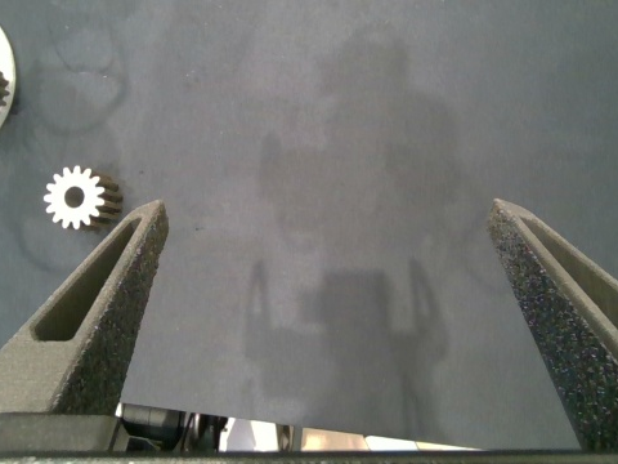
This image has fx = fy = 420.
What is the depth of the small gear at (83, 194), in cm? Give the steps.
Physical size ≈ 3.6 cm
Endpoints: (83, 170), (83, 226)
Apparent size = 226 - 170 = 56 px
Depth = focal length * physical size / apparent size = 420 * 3.6 / 56 = 27.0 cm
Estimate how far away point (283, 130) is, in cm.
28.9
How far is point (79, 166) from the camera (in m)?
0.302
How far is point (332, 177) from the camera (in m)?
0.283
